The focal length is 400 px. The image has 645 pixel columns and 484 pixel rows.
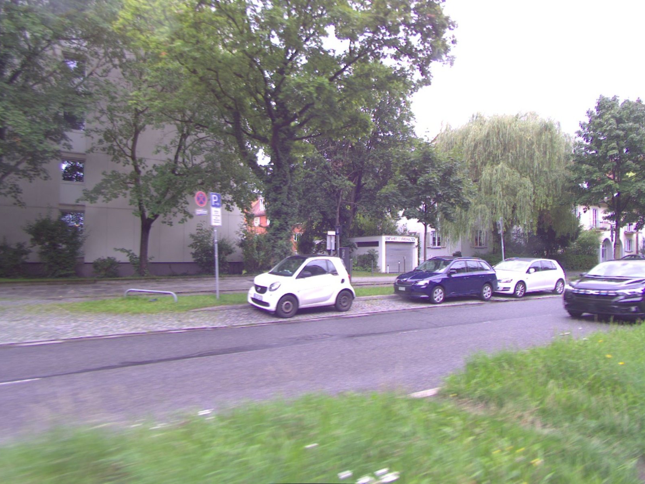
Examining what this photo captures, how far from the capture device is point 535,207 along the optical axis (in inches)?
1310

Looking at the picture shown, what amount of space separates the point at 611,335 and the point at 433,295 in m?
8.18

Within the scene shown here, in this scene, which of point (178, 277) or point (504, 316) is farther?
point (178, 277)

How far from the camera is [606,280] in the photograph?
9.77m

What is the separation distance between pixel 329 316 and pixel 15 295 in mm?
9304

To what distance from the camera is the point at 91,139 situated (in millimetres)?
19269

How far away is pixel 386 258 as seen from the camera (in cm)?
2972

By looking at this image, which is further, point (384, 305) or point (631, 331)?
point (384, 305)

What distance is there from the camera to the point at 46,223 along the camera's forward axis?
56.2 feet

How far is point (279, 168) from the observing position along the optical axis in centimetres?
1318

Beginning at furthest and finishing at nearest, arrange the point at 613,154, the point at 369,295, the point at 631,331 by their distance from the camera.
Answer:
the point at 613,154
the point at 369,295
the point at 631,331

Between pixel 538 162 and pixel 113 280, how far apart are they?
89.4 ft

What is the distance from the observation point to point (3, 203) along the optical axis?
18.9 metres

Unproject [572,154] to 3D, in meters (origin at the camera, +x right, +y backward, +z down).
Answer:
(16.46, -26.48, -5.55)

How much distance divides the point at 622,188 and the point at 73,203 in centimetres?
3130

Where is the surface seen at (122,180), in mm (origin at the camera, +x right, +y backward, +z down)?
(-10267, -20194, -3013)

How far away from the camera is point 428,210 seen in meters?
16.5

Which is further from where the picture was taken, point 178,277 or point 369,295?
point 178,277

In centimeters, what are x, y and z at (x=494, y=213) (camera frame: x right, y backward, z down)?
(1151, -2681, -186)

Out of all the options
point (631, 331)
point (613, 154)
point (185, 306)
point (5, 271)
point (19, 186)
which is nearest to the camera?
point (631, 331)

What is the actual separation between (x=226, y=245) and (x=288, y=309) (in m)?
11.6

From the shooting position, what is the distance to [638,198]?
915 inches

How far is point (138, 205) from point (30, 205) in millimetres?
5595
